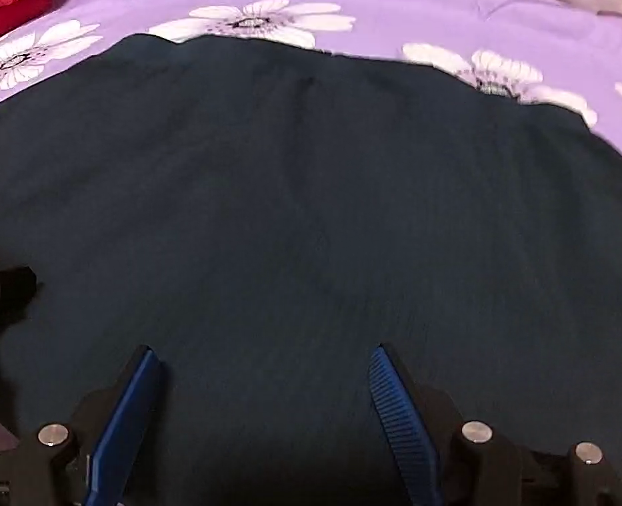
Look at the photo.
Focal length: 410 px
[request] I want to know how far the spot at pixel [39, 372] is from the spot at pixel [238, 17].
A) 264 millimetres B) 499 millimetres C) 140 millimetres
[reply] B
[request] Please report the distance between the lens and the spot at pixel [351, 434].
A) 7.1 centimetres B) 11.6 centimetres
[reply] B
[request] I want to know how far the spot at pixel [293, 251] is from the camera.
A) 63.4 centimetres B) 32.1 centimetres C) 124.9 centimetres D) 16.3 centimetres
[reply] D
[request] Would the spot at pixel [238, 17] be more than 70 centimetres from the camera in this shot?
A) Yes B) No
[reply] B
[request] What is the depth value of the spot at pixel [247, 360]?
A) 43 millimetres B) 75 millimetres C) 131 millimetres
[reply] C
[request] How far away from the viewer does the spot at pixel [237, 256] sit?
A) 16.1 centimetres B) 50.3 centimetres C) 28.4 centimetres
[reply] A
